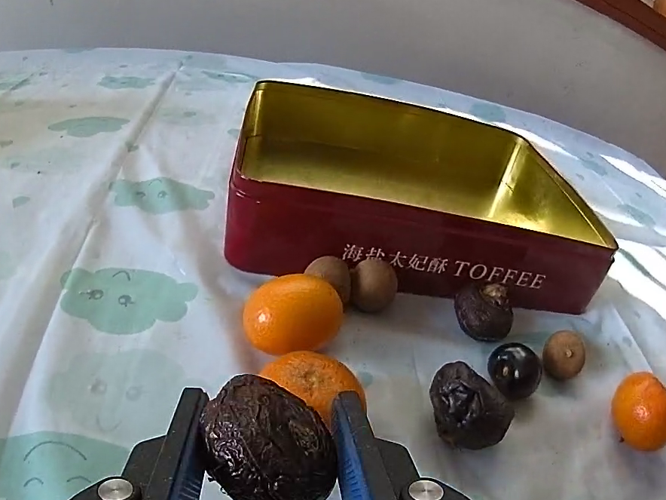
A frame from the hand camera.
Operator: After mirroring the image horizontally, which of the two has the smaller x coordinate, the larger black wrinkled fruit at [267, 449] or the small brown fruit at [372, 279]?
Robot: The small brown fruit
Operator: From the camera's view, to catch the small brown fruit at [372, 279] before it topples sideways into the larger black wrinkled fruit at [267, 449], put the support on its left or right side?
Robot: Left
